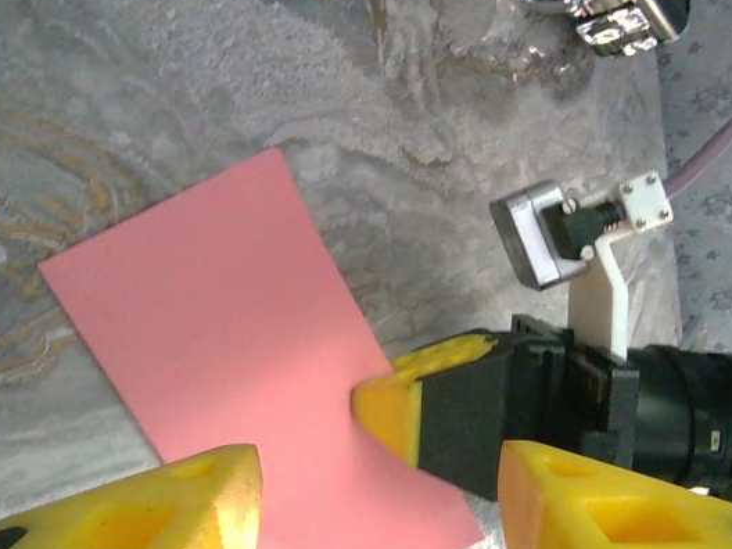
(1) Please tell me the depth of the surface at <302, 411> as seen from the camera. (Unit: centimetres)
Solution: 22.4 centimetres.
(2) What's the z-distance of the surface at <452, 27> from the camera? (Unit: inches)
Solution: 11.7 inches.
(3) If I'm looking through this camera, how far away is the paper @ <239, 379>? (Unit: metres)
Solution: 0.208 metres.
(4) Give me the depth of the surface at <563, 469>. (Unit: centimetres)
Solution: 7.9 centimetres.
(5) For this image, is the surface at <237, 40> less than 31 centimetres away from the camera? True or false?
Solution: True.
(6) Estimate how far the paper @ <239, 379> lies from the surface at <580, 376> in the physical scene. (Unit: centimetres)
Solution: 12.9 centimetres.
